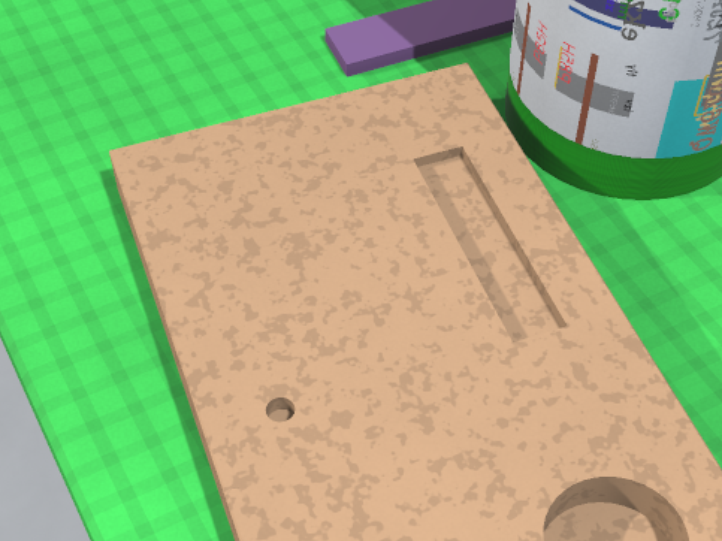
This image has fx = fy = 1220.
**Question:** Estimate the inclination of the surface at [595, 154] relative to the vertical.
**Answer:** 1 deg.

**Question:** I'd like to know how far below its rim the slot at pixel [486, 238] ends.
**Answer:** 3 millimeters.

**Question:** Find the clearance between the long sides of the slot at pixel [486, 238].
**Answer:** 13 millimeters.

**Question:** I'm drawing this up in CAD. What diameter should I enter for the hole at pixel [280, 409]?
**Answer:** 6 millimeters.

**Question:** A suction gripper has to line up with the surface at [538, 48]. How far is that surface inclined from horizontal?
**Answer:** 90 deg.

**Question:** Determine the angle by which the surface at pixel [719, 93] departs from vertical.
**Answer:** 0 deg.

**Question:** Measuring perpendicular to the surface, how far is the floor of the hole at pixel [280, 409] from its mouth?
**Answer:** 4 millimeters.

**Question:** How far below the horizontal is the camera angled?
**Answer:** 50 deg.

